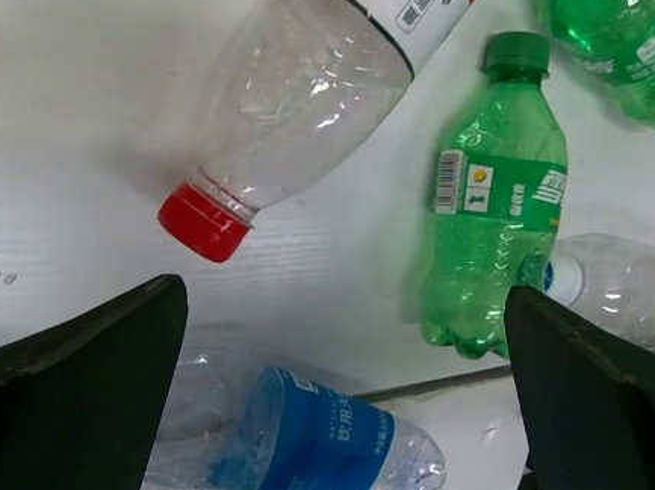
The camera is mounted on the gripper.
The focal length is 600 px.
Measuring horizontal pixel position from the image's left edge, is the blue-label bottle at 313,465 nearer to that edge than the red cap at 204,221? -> No
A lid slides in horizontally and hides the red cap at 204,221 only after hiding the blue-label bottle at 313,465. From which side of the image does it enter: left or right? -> Right
